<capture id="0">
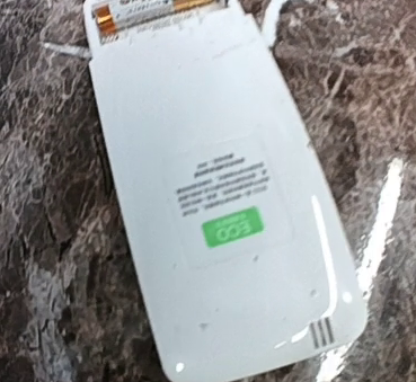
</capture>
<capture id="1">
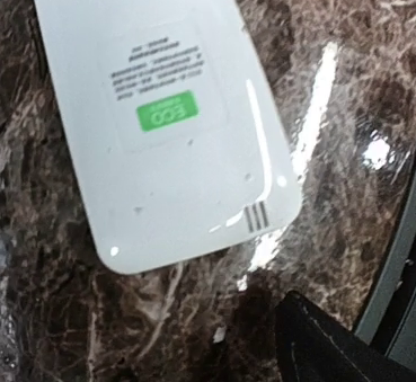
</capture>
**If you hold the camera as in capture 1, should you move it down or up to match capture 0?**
up

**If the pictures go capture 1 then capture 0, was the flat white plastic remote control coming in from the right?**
no

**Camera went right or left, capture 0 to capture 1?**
right

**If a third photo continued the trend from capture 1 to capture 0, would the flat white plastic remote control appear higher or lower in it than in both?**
lower

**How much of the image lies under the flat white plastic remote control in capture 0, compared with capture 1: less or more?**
less

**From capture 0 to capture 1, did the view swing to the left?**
no

